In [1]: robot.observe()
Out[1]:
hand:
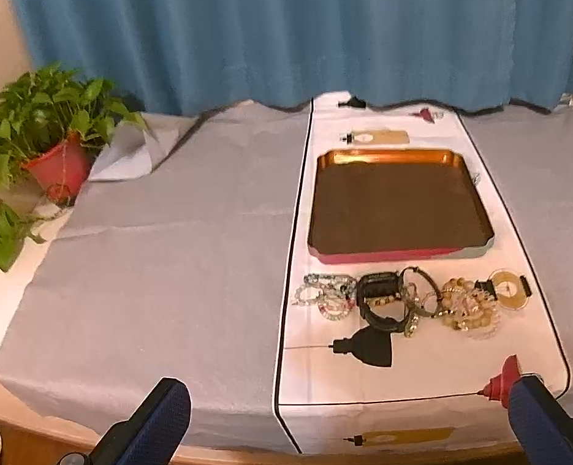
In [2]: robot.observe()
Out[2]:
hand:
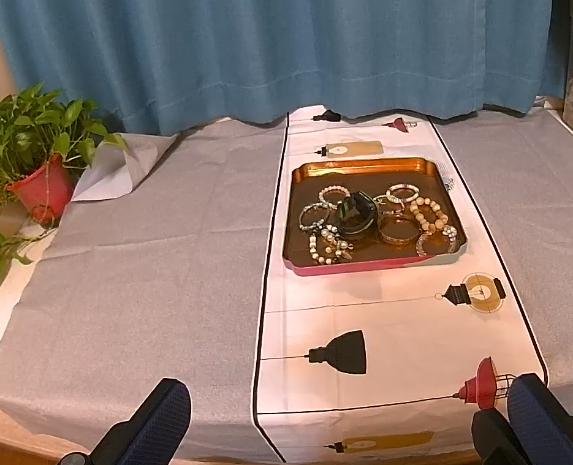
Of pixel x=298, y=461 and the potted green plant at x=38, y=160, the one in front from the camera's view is pixel x=298, y=461.
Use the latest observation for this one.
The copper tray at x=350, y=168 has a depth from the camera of 26.2 inches.
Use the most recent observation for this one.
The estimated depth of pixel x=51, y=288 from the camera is 23.1 inches.
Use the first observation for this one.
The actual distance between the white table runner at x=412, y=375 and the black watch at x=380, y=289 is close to 4.3 inches.
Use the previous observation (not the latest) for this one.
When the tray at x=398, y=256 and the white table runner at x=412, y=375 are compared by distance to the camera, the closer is the white table runner.
